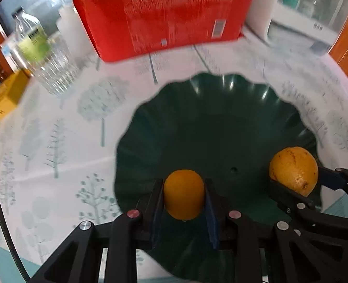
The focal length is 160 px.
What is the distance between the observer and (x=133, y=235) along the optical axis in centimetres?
6.5

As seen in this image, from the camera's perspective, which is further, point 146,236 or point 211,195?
point 211,195

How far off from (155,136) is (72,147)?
0.120m

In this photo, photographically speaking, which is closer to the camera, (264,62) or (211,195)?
(211,195)

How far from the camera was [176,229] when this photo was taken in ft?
0.450

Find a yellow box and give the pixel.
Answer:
[5,97]

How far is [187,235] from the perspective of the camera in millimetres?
135

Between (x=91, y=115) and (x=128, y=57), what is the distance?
0.122 metres

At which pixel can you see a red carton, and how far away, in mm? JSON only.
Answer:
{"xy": [164, 13], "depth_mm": 178}

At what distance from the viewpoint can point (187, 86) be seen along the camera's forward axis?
18.8cm

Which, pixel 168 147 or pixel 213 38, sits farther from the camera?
pixel 213 38

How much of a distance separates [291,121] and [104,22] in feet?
0.947

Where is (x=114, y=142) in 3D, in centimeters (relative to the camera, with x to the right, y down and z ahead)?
(-7.2, 0.1, 18.7)

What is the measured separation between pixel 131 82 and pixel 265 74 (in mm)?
223

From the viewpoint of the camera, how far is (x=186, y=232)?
0.136m

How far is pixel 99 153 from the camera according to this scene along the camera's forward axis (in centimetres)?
18.2

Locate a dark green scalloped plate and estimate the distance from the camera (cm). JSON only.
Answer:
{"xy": [208, 102], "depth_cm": 19.0}

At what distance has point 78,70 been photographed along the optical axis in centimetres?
25.1

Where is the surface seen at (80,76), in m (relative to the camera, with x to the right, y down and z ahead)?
(-0.176, -0.122, 0.245)

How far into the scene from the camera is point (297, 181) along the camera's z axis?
11.0 cm

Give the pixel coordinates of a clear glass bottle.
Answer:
(38, 53)
